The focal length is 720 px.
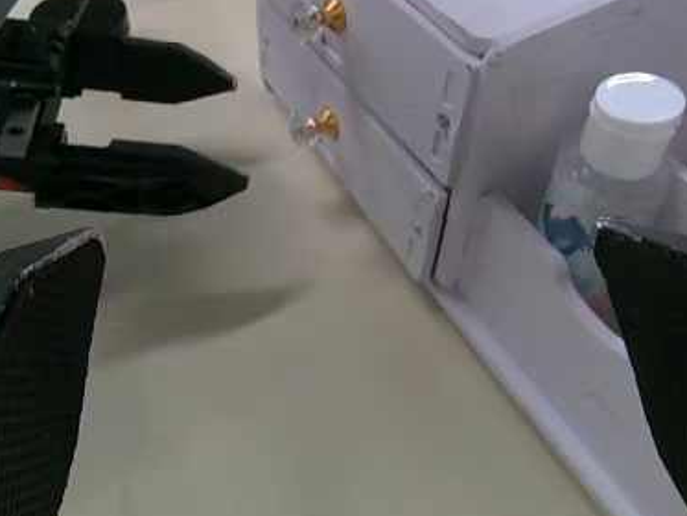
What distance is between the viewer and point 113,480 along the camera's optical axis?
0.774ft

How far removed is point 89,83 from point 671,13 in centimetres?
21.5

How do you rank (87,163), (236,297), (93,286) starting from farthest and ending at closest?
(236,297), (87,163), (93,286)

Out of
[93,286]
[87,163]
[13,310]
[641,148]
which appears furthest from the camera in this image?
[87,163]

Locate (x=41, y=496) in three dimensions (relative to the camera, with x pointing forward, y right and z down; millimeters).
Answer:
(76, -32, 25)

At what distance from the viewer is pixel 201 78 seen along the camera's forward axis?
0.974 feet

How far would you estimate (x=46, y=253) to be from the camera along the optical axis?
3.06 inches

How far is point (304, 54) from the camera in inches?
11.72

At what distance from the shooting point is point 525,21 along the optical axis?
20.3cm

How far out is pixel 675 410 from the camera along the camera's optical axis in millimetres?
89

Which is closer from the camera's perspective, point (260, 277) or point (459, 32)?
point (459, 32)

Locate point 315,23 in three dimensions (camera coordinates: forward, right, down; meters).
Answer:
(0.257, -0.010, -0.086)

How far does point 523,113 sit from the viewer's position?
8.57 inches

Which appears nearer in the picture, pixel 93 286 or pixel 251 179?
pixel 93 286

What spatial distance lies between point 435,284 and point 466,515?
8.3 cm

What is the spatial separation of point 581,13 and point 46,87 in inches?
6.84

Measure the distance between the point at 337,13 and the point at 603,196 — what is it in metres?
0.11

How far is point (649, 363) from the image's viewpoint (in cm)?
9.5

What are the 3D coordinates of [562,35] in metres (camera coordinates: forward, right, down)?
(0.203, 0.062, -0.063)

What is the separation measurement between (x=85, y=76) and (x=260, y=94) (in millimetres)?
101

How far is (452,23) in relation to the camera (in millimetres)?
204

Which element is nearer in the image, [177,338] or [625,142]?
[625,142]

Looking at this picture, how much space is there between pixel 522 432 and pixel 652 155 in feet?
0.36
